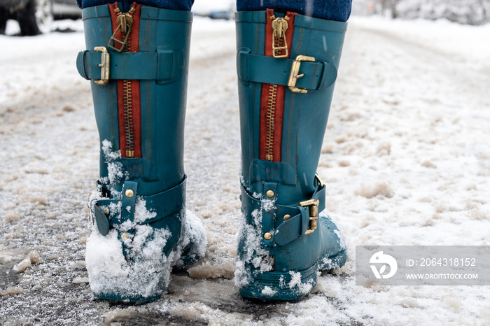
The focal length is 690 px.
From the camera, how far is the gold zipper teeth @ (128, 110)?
approximately 840 millimetres
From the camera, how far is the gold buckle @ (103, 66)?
approximately 819 millimetres
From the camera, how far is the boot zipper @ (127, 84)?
approximately 830 millimetres
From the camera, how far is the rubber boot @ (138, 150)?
approximately 856 millimetres
